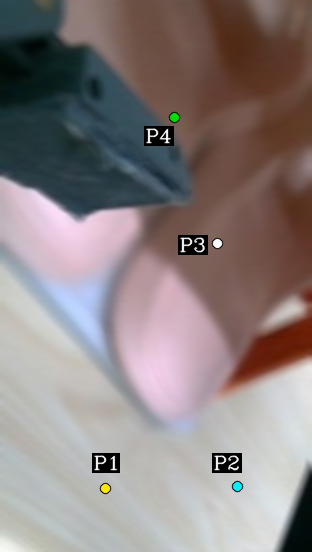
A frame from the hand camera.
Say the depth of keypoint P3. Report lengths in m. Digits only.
0.265
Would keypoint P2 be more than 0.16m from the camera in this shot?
yes
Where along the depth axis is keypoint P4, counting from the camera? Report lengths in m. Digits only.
0.241
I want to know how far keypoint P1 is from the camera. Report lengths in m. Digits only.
0.264
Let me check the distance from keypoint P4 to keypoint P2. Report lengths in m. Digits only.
0.263
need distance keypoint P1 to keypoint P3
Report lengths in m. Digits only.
0.141
